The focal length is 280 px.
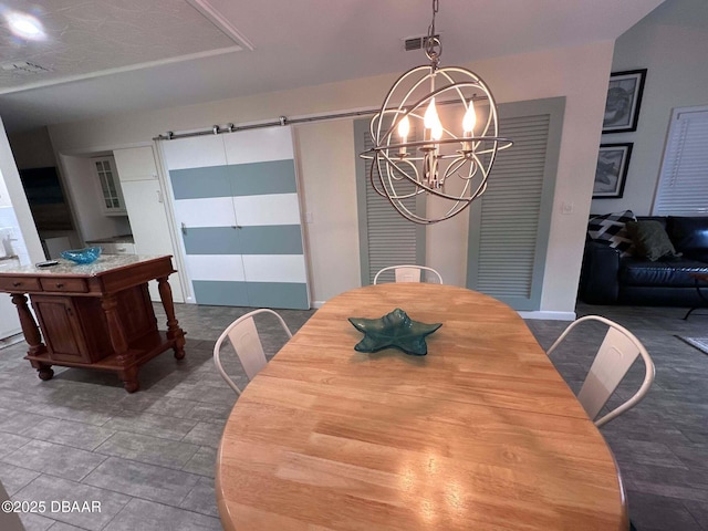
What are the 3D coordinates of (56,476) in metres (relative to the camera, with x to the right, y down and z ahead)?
(-1.52, 1.08, 1.46)

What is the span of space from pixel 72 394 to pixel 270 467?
2.39 metres

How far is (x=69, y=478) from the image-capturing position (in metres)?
1.45

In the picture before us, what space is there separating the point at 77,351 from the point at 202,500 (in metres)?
1.64

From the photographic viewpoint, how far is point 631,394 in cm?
181

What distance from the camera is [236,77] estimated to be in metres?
2.59

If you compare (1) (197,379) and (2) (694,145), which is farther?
(2) (694,145)

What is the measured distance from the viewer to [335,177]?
3070 millimetres

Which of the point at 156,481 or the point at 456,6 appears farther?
the point at 456,6

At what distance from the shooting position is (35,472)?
1479mm

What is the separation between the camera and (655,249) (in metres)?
2.96

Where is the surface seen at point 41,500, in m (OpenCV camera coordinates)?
(-1.48, 1.11, 1.34)

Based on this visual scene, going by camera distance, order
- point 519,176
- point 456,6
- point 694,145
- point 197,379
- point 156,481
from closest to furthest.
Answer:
point 156,481 < point 456,6 < point 197,379 < point 519,176 < point 694,145

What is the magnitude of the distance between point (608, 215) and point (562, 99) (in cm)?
185

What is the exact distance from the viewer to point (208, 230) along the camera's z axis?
350cm

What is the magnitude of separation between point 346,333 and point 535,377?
737 millimetres

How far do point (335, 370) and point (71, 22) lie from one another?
2.61m

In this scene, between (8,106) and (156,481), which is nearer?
(156,481)

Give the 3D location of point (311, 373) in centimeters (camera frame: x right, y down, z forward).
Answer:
(-15, 39, 103)

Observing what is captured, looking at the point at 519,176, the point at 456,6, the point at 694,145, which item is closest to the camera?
the point at 456,6

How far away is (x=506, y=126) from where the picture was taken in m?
2.57

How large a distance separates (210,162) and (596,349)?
4186 millimetres

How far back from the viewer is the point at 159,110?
10.8 feet
